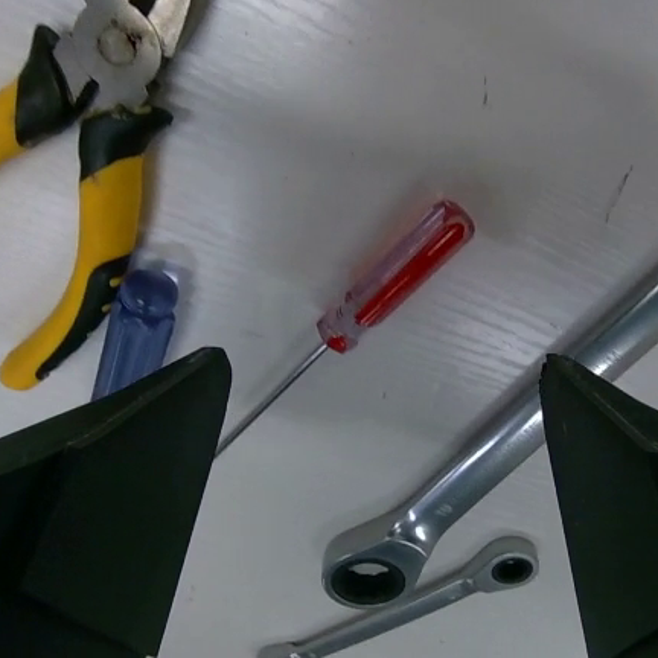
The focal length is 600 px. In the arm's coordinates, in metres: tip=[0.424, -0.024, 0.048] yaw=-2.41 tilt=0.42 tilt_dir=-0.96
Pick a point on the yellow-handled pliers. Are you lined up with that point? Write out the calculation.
Yellow-handled pliers: at (84, 125)
Spot straight below the gripper: (378, 323)
Gap right in the picture ≈ -0.069 m
Gap up in the picture ≈ 0.055 m
Picture right, in the arm's axes = (cos(yaw), sin(yaw)) = (cos(-2.41), sin(-2.41)) = (-0.744, -0.668)
Picture up, in the arm's axes = (-sin(yaw), cos(yaw)) = (0.668, -0.744)
Move = gap right × picture right + gap up × picture up = -0.069 × (-0.744, -0.668) + 0.055 × (0.668, -0.744) = (0.088, 0.005) m
Target = tip + move = (0.424, -0.024) + (0.088, 0.005) = (0.512, -0.019) m
Length of the move = √(0.088² + 0.005²) = 0.088 m
Lined up (within 0.02 m)? 0.088 ≥ 0.02, so no
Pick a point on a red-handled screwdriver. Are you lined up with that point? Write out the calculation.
Red-handled screwdriver: at (396, 274)
Spot straight below the gripper: (378, 323)
Gap right in the picture ≈ 0.005 m
Gap up in the picture ≈ 0.014 m
Picture right, in the arm's axes = (cos(yaw), sin(yaw)) = (cos(-2.41), sin(-2.41)) = (-0.744, -0.668)
Picture up, in the arm's axes = (-sin(yaw), cos(yaw)) = (0.668, -0.744)
Move = gap right × picture right + gap up × picture up = 0.005 × (-0.744, -0.668) + 0.014 × (0.668, -0.744) = (0.006, -0.014) m
Target = tip + move = (0.424, -0.024) + (0.006, -0.014) = (0.430, -0.038) m
Length of the move = √(0.006² + (-0.014)²) = 0.015 m
Lined up (within 0.02 m)? 0.015 < 0.02, so yes
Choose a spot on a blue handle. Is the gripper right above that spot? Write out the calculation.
Blue handle: at (130, 331)
Spot straight below the gripper: (378, 323)
Gap right in the picture ≈ -0.068 m
Gap up in the picture ≈ -0.001 m
Picture right, in the arm's axes = (cos(yaw), sin(yaw)) = (cos(-2.41), sin(-2.41)) = (-0.744, -0.668)
Picture up, in the arm's axes = (-sin(yaw), cos(yaw)) = (0.668, -0.744)
Move = gap right × picture right + gap up × picture up = -0.068 × (-0.744, -0.668) + (-0.001) × (0.668, -0.744) = (0.050, 0.046) m
Target = tip + move = (0.424, -0.024) + (0.050, 0.046) = (0.474, 0.022) m
Length of the move = √(0.050² + 0.046²) = 0.068 m
Lined up (within 0.02 m)? 0.068 ≥ 0.02, so no
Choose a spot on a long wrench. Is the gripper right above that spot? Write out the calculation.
Long wrench: at (632, 338)
Spot straight below the gripper: (378, 323)
Gap right in the picture ≈ 0.078 m
Gap up in the picture ≈ -0.011 m
Picture right, in the arm's axes = (cos(yaw), sin(yaw)) = (cos(-2.41), sin(-2.41)) = (-0.744, -0.668)
Picture up, in the arm's axes = (-sin(yaw), cos(yaw)) = (0.668, -0.744)
Move = gap right × picture right + gap up × picture up = 0.078 × (-0.744, -0.668) + (-0.011) × (0.668, -0.744) = (-0.065, -0.044) m
Target = tip + move = (0.424, -0.024) + (-0.065, -0.044) = (0.359, -0.068) m
Length of the move = √((-0.065)² + (-0.044)²) = 0.078 m
Lined up (within 0.02 m)? 0.078 ≥ 0.02, so no
